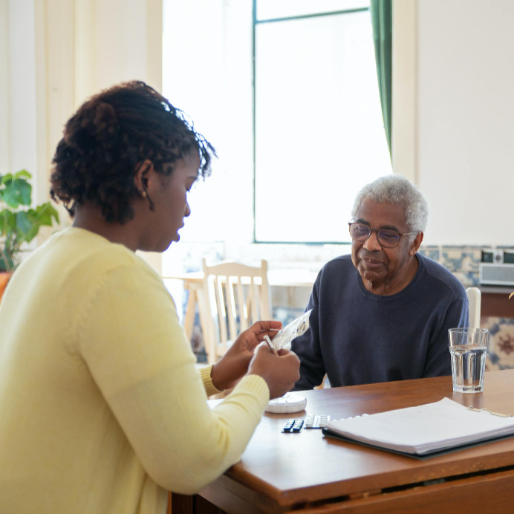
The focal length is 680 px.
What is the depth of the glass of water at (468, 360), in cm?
151.2
